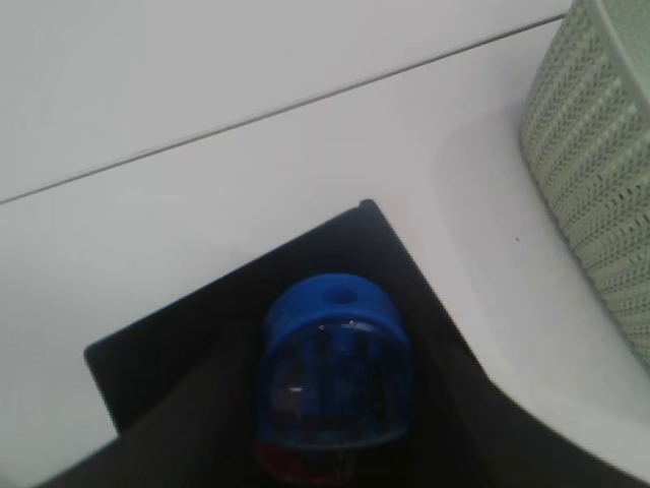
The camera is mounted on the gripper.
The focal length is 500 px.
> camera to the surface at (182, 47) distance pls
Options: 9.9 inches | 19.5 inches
9.9 inches
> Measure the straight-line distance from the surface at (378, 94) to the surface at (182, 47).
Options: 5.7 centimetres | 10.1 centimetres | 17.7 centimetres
10.1 centimetres
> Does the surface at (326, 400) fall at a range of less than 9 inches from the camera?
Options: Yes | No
Yes
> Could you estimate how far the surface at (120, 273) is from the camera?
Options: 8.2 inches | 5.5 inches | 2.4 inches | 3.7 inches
8.2 inches
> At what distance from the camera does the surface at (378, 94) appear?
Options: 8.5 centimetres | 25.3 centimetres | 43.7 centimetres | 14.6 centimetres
25.3 centimetres
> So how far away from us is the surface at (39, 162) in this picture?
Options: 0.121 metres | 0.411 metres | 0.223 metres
0.223 metres
